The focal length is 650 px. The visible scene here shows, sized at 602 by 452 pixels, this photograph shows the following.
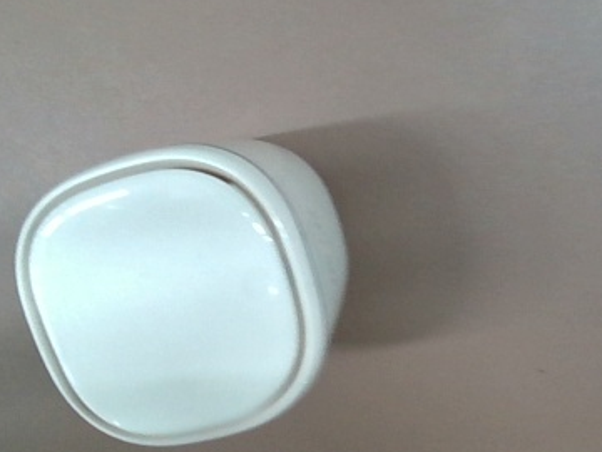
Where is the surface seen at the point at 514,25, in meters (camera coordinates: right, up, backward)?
(0.120, 0.113, -0.359)

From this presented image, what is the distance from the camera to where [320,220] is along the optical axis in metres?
0.33

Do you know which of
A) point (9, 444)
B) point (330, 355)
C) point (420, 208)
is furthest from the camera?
point (9, 444)

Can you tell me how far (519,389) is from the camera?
0.40 meters

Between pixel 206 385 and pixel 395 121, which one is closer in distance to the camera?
pixel 206 385

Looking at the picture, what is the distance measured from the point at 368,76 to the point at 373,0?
1.64 inches

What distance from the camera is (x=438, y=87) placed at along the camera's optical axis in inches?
14.72

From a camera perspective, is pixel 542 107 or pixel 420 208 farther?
pixel 420 208

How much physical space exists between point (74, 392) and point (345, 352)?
176 mm

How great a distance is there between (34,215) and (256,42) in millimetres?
167

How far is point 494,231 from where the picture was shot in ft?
1.25

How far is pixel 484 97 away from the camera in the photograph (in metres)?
0.37

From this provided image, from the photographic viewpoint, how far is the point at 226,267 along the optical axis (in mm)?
274

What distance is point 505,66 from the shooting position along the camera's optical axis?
0.36 metres

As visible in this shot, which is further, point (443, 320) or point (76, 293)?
point (443, 320)

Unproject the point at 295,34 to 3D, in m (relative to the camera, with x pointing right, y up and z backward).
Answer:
(-0.003, 0.112, -0.386)

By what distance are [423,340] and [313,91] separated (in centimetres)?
16.9

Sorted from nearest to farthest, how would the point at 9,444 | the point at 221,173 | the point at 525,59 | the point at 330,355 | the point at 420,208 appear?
the point at 221,173
the point at 525,59
the point at 420,208
the point at 330,355
the point at 9,444

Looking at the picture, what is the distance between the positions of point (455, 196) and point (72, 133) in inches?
9.57

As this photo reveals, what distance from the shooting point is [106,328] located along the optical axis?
28.9cm

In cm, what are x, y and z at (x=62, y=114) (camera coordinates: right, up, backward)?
(-14.8, 6.9, -42.5)

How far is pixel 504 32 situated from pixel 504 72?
0.02 meters

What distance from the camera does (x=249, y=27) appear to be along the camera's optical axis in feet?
1.28
